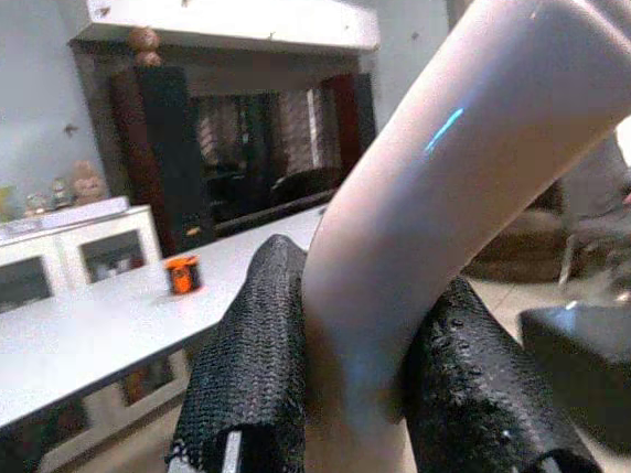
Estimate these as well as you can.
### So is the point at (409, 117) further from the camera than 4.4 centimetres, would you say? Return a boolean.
True

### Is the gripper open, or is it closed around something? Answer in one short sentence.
The gripper is closed around a smooth, pale object.

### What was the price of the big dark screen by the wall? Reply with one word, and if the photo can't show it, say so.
Unknown

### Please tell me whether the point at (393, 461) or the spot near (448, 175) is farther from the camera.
The point at (393, 461).

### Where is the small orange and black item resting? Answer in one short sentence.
It is on the long white surface.

